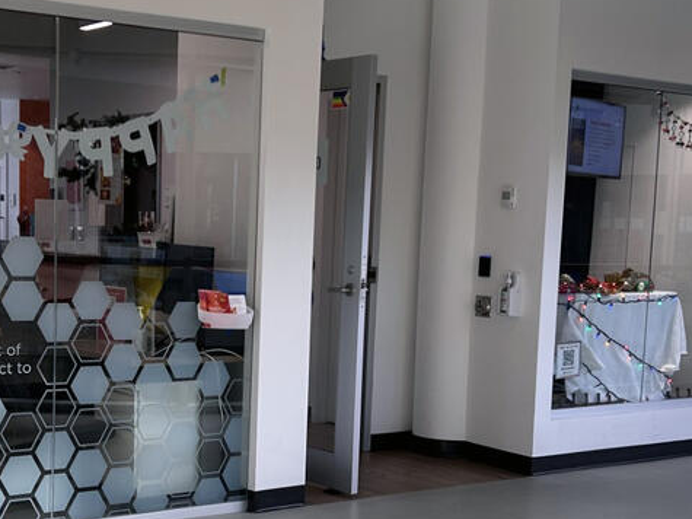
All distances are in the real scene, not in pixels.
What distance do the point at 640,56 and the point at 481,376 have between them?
212 cm

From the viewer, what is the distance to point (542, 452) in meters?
7.41

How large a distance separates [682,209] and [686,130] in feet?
1.63

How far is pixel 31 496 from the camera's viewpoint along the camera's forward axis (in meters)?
5.36

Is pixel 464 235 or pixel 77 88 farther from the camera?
pixel 464 235

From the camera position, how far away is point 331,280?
24.2 feet

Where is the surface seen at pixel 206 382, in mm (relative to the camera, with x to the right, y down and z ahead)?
(-670, 590, 5971)

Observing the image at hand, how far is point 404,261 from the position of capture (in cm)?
787

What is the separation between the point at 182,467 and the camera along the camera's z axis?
591 centimetres

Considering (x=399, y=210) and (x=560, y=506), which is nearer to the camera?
(x=560, y=506)

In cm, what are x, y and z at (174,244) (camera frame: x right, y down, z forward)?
(-79, -7, 578)

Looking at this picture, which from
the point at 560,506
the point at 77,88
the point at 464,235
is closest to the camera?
the point at 77,88

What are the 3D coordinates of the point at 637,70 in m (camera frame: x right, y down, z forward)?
(1.72, -1.11, 7.81)

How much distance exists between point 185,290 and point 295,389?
0.80 m

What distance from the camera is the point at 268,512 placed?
6133 mm

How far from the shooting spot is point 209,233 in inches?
233

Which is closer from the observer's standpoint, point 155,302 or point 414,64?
point 155,302

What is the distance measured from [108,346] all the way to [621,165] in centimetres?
374

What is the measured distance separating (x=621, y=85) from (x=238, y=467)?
344 cm

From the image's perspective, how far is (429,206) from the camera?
25.8 feet

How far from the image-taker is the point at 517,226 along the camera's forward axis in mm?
7499

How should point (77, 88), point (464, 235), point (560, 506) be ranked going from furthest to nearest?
point (464, 235), point (560, 506), point (77, 88)

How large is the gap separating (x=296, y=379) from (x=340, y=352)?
61 cm
